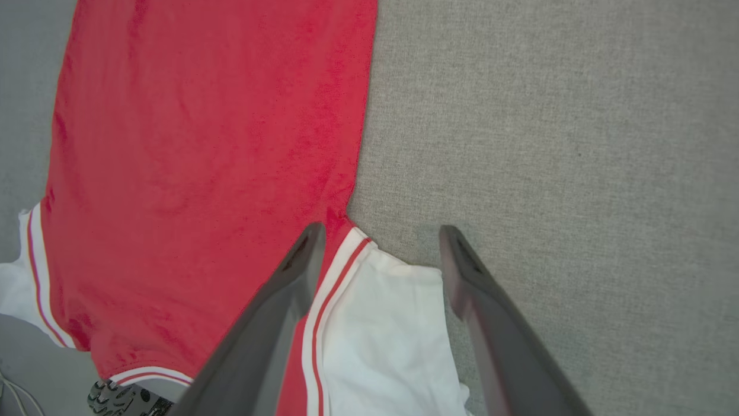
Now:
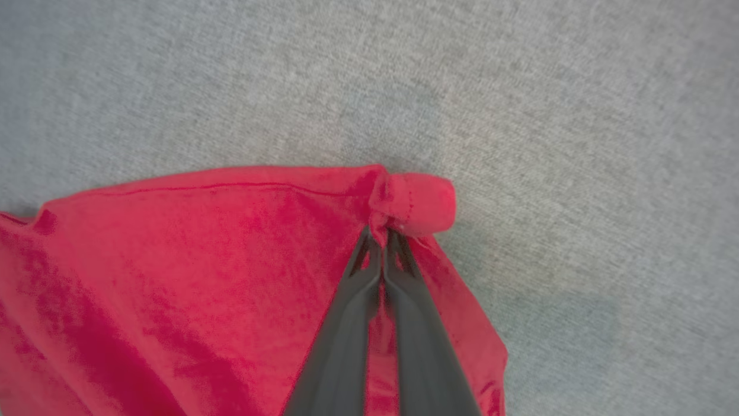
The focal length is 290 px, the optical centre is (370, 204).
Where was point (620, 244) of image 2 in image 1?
[387, 40]
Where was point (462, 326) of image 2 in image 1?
[319, 107]
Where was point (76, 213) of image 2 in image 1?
[134, 132]
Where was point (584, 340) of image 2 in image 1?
[392, 96]
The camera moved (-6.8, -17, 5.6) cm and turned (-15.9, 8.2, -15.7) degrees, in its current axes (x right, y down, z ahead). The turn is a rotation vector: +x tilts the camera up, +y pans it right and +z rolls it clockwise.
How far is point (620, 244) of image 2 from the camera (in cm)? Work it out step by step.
Same point in image 1: (387, 40)
Lens distortion: small
Without the rotation = (387, 40) rotated by (15.9, -8.2, 15.7) degrees = (411, -78)
Parallax in y = -78 − 244 = -322 px
Pixels from centre = -78 − 204 = -282 px
Depth = (focal length × move down − pixels from centre × move ahead) / parallax = (290 × (-17) − (-282) × 5.6) / (-322) = (-4930 − (-1579.2)) / (-322) = -3350.8 / (-322) = 10.4 cm
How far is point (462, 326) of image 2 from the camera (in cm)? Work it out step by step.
Same point in image 1: (319, 107)
Lens distortion: small
Without the rotation = (319, 107) rotated by (15.9, -8.2, 15.7) degrees = (310, -18)
Parallax in y = -18 − 326 = -344 px
Pixels from centre = -18 − 204 = -222 px
Depth = (focal length × move down − pixels from centre × move ahead) / parallax = (290 × (-17) − (-222) × 5.6) / (-344) = (-4930 − (-1243.2)) / (-344) = -3686.8 / (-344) = 10.7 cm
